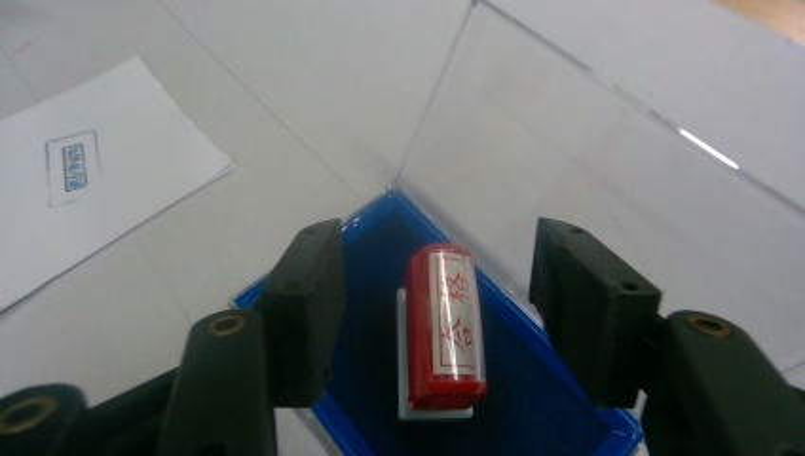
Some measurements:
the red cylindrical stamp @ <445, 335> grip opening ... 2.4 centimeters
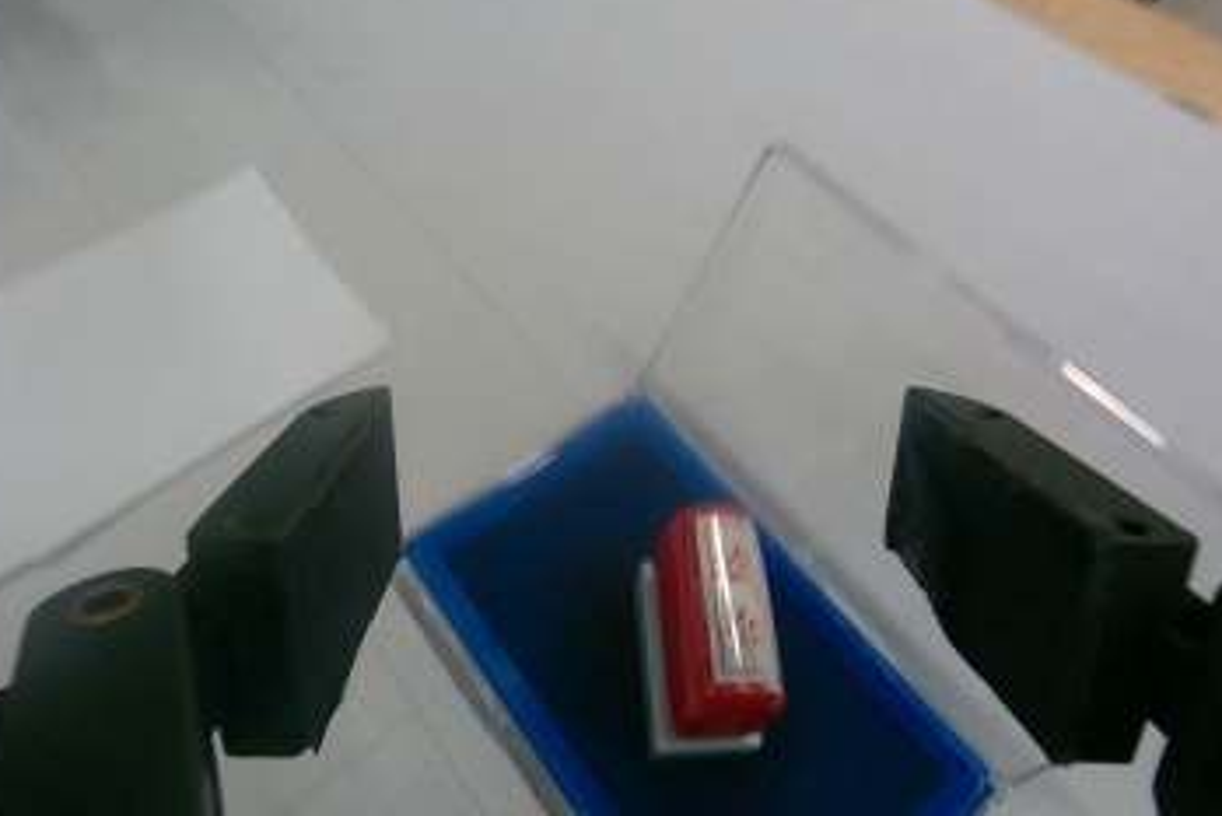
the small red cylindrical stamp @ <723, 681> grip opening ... 2.4 centimeters
